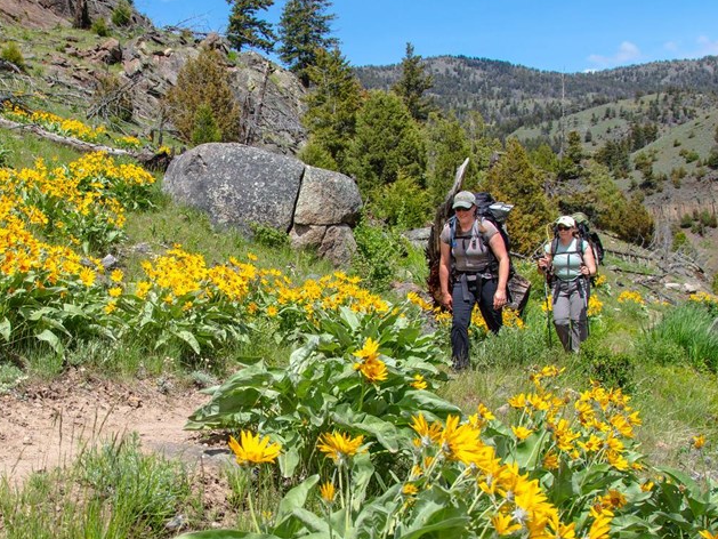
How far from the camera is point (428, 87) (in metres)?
51.2

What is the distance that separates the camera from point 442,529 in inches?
69.6

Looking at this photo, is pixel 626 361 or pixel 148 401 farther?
pixel 626 361

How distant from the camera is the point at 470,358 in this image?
7.01 m

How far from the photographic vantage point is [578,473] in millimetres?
2784

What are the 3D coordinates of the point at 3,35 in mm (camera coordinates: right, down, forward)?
(-14143, -9377, 26125)

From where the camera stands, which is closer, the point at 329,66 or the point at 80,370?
the point at 80,370

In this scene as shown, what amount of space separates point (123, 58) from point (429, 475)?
31.3 m

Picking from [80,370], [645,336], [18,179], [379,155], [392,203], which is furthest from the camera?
[379,155]

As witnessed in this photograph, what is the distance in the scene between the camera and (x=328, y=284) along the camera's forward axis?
6921 mm

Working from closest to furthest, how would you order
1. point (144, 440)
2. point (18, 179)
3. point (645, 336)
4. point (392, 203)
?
point (144, 440) → point (18, 179) → point (645, 336) → point (392, 203)

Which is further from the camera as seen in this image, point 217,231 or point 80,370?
point 217,231

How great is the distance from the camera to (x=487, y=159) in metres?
46.0

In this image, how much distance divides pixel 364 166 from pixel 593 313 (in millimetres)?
17626

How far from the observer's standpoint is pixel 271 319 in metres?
5.94

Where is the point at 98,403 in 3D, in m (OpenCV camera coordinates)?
(-1.62, 0.84, 4.12)

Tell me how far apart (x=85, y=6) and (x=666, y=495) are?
3432 cm

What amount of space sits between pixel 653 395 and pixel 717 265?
78782mm

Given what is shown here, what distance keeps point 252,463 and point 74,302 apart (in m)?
3.11

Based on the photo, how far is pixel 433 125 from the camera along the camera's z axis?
4816cm

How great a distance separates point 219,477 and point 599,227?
5372 centimetres

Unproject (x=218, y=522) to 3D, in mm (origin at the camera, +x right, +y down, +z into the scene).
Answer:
(-572, 1030, 2754)

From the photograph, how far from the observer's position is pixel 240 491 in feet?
9.18
